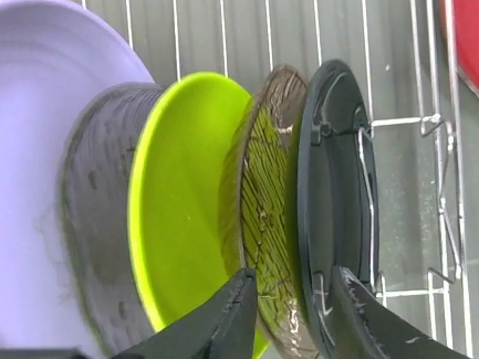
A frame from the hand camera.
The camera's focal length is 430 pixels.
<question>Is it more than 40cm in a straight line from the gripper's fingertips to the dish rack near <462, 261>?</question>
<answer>no</answer>
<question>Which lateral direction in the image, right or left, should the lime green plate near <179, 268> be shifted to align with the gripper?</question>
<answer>right</answer>
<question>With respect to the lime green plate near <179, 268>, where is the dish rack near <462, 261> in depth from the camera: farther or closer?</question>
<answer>farther</answer>
